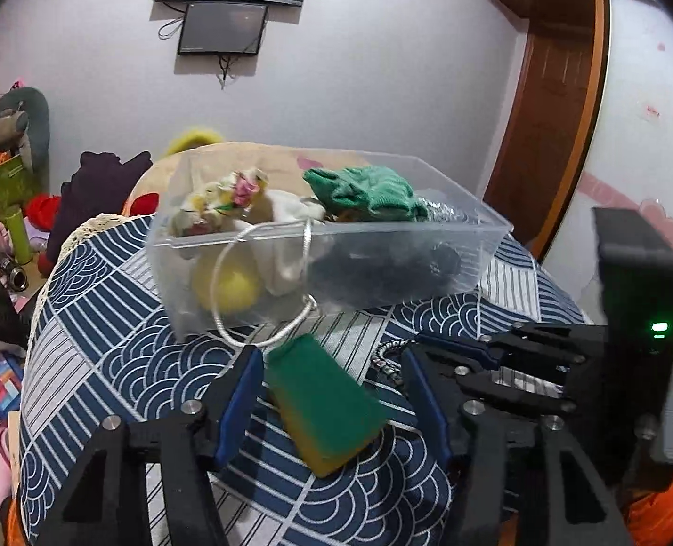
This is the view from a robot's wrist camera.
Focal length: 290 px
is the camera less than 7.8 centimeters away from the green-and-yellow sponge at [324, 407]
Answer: No.
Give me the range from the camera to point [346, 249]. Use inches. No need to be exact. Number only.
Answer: 6
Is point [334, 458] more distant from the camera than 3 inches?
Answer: Yes.
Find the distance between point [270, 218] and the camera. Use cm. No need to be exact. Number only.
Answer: 16
